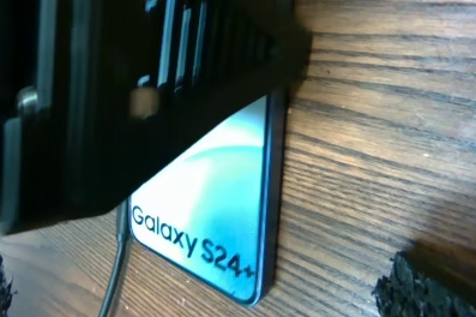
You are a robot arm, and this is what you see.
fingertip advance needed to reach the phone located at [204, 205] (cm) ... 5.3
